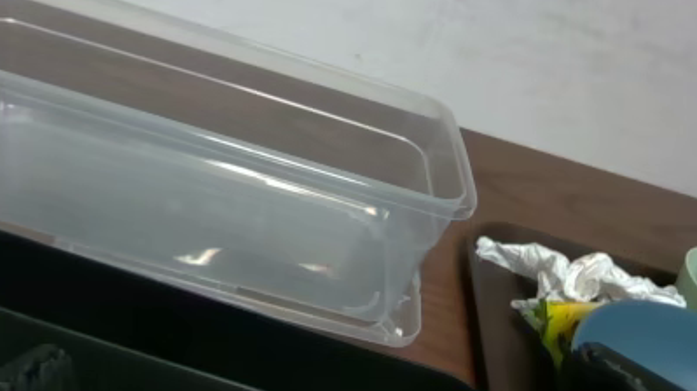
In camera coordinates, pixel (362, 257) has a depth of 307 millimetres.
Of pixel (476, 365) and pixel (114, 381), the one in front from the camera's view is pixel (114, 381).
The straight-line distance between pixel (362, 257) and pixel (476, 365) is 103 millimetres.
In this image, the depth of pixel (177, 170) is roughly 285 millimetres.
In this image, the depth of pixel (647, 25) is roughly 566 millimetres.
